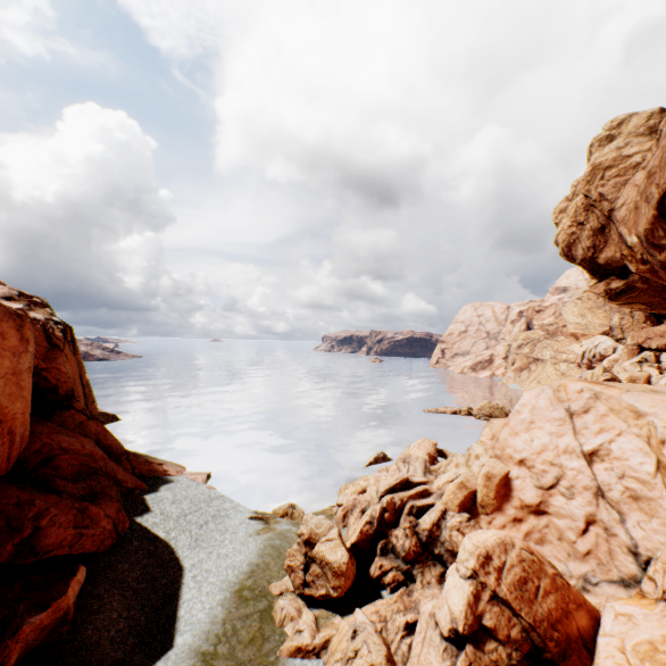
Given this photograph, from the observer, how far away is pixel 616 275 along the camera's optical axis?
3972cm

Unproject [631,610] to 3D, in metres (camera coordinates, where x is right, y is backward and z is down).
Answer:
(8.57, -10.45, 8.01)

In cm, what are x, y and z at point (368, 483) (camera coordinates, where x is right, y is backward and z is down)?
(231, -2356, 986)

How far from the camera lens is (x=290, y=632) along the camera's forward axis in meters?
14.1

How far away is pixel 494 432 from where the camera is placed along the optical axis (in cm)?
2034

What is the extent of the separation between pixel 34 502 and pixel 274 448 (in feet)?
83.0

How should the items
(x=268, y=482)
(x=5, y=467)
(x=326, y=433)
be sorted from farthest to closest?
(x=326, y=433), (x=268, y=482), (x=5, y=467)

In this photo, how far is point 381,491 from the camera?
62.4 feet

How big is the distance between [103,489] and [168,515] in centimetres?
407

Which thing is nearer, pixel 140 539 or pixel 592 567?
pixel 592 567

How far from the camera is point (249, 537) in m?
20.7

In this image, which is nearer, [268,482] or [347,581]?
[347,581]

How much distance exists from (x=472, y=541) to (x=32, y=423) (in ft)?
80.2

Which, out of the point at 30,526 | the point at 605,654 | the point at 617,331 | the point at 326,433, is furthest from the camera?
the point at 617,331

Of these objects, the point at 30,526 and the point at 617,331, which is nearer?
the point at 30,526

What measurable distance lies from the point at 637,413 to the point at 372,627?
12298 millimetres

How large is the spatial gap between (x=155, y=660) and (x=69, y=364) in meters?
23.8

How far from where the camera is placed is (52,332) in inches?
1119

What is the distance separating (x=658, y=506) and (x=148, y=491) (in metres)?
26.6

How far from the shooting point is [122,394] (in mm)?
68023

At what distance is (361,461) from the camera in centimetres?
3620

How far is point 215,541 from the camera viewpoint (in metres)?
19.7

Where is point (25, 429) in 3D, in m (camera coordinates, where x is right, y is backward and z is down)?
(-16.47, -19.11, 5.18)
